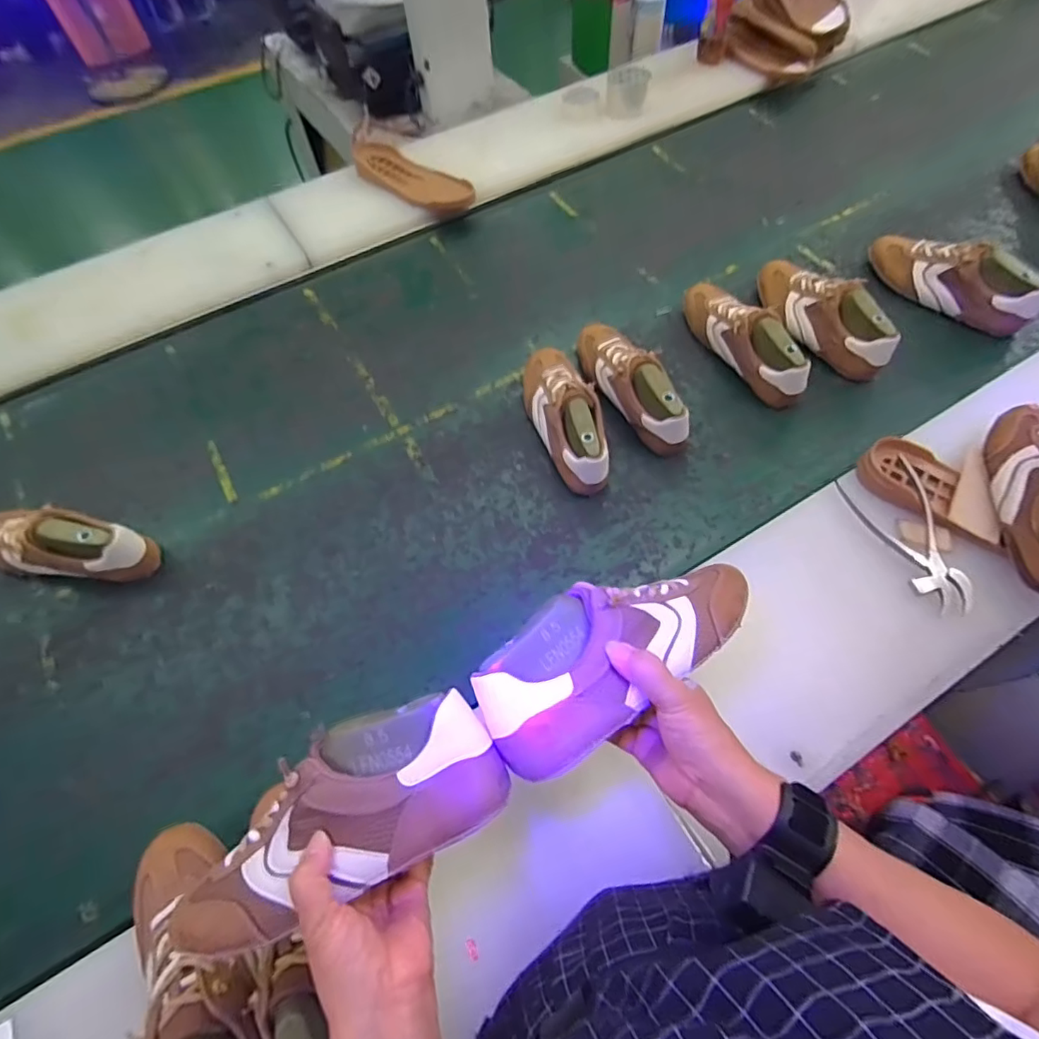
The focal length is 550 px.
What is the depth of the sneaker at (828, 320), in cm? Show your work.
Edges: (774, 260), (883, 368)
Real size across the view ≈ 24.4 cm
Size in pixels = √((883 − 774)² + (368 − 260)²) = 153 px
Depth = focal length × real size ÷ size in pixels = 550 × 24.4 ÷ 153 = 87.7 cm
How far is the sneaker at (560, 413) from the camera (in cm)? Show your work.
Edges: (533, 352), (604, 487)
Real size across the view ≈ 22.1 cm
Size in pixels = √((604 − 533)² + (487 − 352)²) = 153 px
Depth = focal length × real size ÷ size in pixels = 550 × 22.1 ÷ 153 = 79.4 cm
